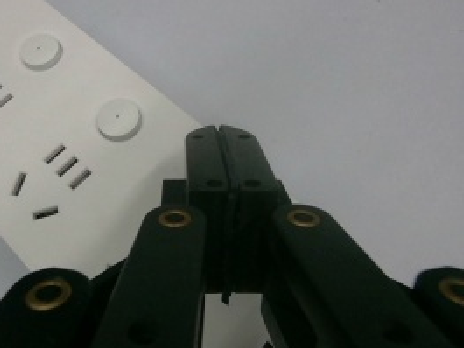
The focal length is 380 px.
With y measured downward from the top of the image, whose center has the lower y number, the round button at (x=39, y=48) or the power strip at (x=53, y=133)?

the round button

If you convert top-origin pixel y to y-up coordinates using y' = height - y, which has the smaller y', the round button at (x=39, y=48) or the power strip at (x=53, y=133)?

the power strip

If you were moving the power strip at (x=53, y=133) instead, would you move it left or right, as the camera sees it, to put it dead centre?

right

Pulling the power strip at (x=53, y=133) to centre it in the picture: is the trailing edge its right or left side?

left

